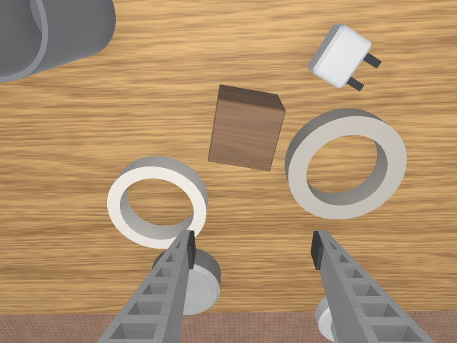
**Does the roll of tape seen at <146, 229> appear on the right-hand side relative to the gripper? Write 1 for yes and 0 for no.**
0

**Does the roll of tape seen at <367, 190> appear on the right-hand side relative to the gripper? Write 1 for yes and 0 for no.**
1

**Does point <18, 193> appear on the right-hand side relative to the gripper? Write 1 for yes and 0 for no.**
0

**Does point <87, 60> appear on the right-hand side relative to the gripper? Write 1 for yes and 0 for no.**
0

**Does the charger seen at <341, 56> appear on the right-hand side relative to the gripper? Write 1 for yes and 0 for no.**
1

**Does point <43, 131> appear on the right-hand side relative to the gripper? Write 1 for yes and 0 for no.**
0

